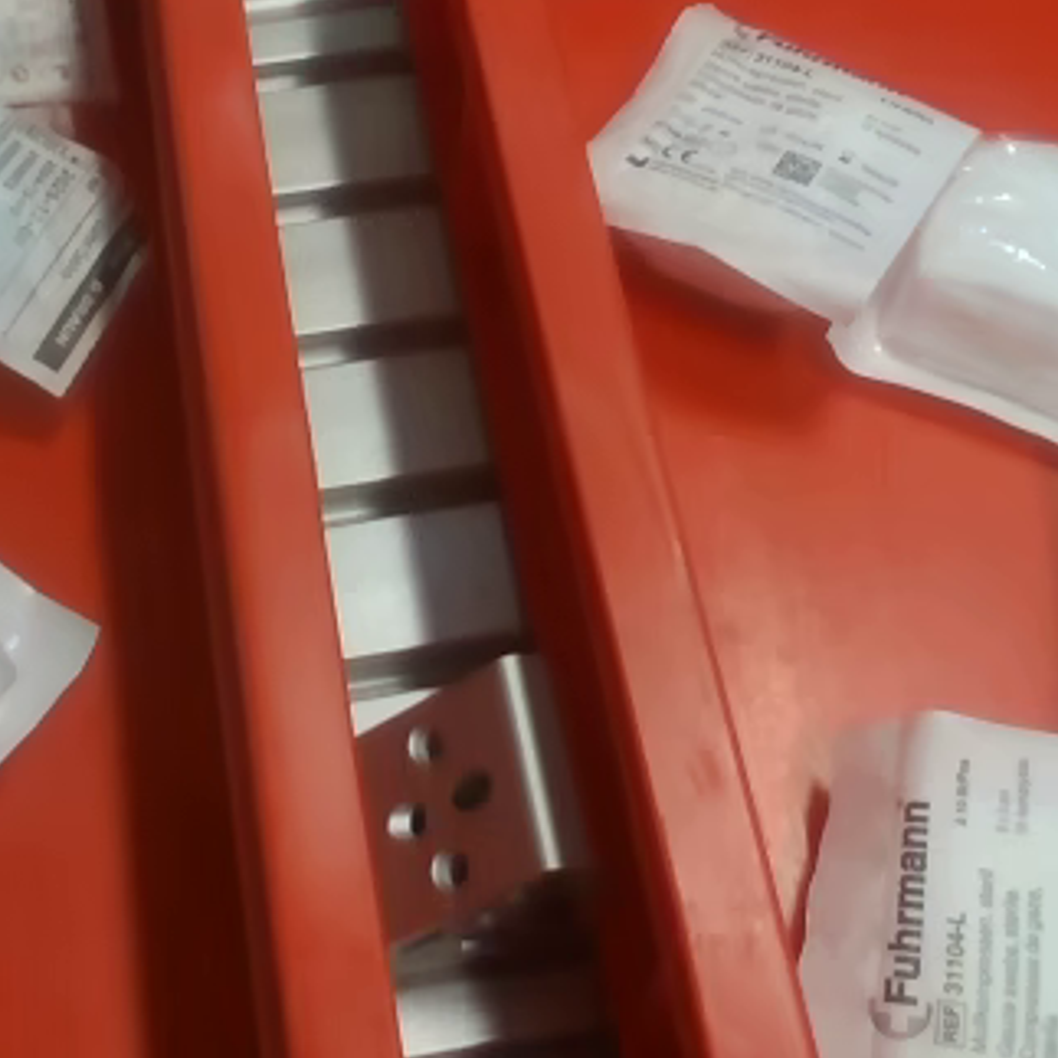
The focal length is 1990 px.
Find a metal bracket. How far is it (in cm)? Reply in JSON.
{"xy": [463, 774], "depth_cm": 35.4}
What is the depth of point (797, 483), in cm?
41.7
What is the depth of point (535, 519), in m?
0.378
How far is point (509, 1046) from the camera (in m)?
0.361
